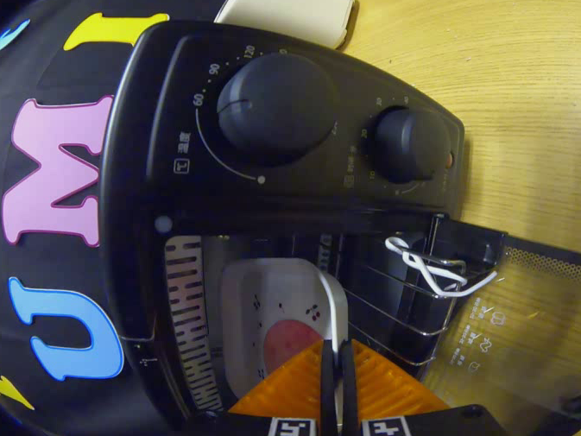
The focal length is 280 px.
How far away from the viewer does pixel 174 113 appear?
0.232 feet

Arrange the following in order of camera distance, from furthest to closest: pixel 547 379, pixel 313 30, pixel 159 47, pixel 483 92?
pixel 313 30 > pixel 483 92 > pixel 547 379 > pixel 159 47

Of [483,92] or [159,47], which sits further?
[483,92]

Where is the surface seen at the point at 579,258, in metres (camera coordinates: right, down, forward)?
(0.157, 0.024, 0.092)

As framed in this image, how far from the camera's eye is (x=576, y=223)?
9.6 cm

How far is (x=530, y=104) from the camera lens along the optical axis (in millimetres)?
116

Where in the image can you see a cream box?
(289, 5)

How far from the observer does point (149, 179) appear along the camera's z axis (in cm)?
7.1

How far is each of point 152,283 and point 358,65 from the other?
0.118 meters

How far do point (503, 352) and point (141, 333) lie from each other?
0.209m

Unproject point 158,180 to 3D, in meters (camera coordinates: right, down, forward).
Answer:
(-0.037, -0.012, 0.073)

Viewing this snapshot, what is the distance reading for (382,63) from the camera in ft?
0.785

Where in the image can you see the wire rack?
[402,299]

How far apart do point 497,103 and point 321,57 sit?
0.452 ft

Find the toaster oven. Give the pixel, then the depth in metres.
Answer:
[264, 191], 0.089 metres

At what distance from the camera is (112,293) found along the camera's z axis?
71mm

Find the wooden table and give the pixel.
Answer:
[558, 78]

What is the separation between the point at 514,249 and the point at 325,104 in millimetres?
151

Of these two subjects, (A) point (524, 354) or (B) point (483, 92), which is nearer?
(A) point (524, 354)

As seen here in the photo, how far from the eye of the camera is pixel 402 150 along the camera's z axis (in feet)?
0.339

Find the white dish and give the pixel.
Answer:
(273,312)

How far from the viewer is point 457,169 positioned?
145 mm

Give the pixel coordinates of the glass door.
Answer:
(558, 329)
